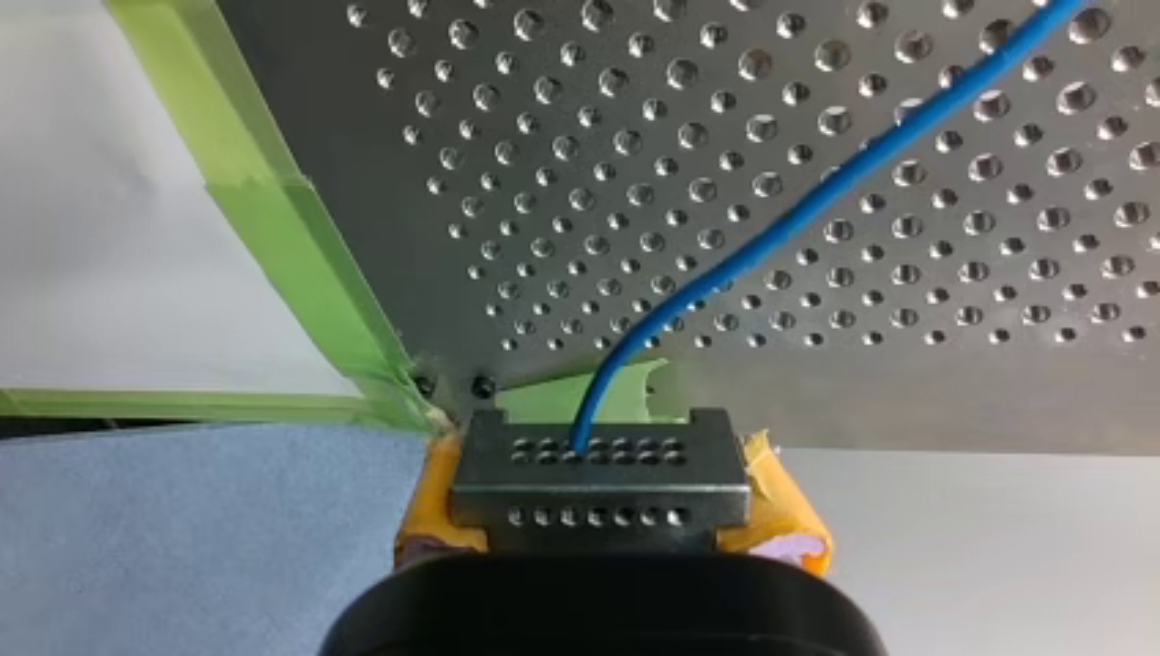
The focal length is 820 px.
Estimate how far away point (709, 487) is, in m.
0.109
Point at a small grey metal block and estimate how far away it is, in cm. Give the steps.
Location: (641, 496)
Edges: (455, 481), (745, 481)
Size in pixels = 745 - 455 = 290 px
True size ≈ 3.9 cm
Depth = focal length · true size / size in pixels = 820 · 3.9 / 290 = 11.0 cm
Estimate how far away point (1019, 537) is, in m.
0.381
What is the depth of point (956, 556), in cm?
40.3
